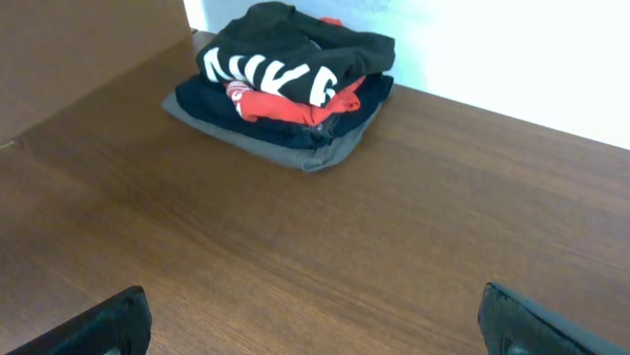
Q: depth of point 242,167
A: 0.463m
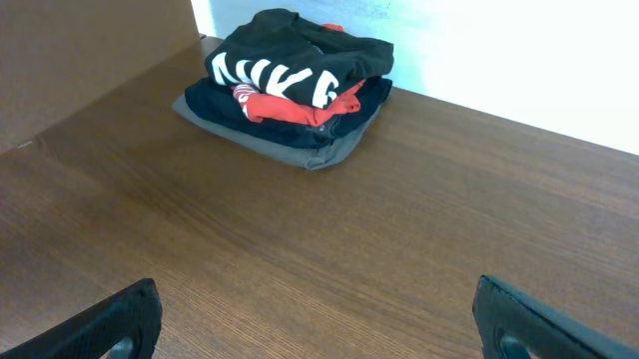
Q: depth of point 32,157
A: 0.468m
